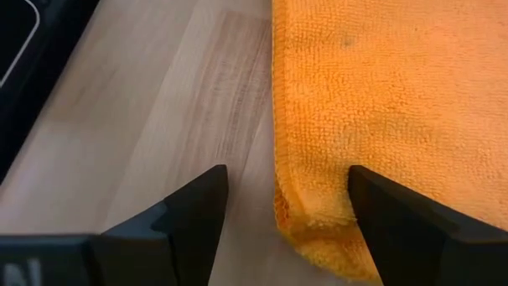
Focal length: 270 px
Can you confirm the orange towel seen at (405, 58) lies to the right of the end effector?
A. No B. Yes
B.
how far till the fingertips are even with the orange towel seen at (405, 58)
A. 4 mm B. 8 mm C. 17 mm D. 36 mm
D.
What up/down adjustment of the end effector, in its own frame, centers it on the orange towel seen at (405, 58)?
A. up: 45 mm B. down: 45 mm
A.
